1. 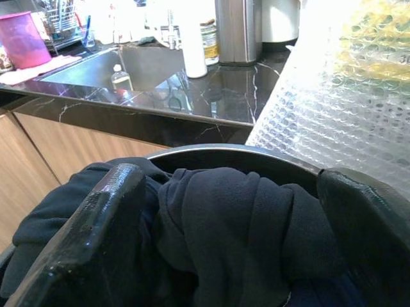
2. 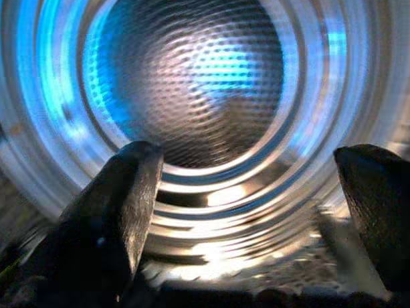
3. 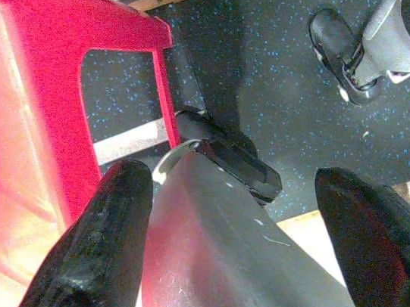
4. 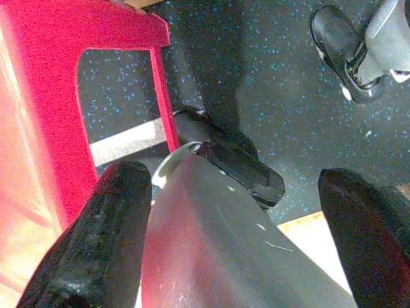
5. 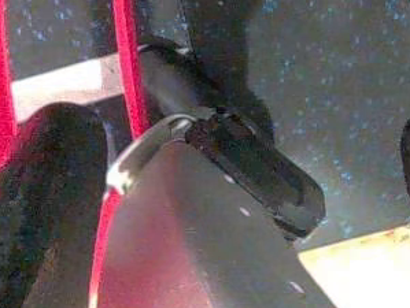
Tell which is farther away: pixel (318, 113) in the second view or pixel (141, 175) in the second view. pixel (318, 113) in the second view
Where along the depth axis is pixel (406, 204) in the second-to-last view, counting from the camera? 7.2 cm
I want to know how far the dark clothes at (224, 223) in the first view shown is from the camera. 14.8 cm
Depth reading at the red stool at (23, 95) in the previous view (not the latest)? 18.0 cm
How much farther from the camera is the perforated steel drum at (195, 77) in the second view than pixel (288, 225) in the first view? 27.5 cm
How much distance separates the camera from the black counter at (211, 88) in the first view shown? 63.6 cm
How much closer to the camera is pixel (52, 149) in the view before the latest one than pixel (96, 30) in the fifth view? 40.9 cm
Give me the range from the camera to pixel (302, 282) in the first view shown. 14.3 cm
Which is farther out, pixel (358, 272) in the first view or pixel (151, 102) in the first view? pixel (151, 102) in the first view
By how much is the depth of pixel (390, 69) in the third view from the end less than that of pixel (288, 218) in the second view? 8.1 cm
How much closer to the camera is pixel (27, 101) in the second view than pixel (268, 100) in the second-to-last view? 22.1 cm
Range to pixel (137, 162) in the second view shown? 7.9 cm
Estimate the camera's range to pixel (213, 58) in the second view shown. 40.5 cm
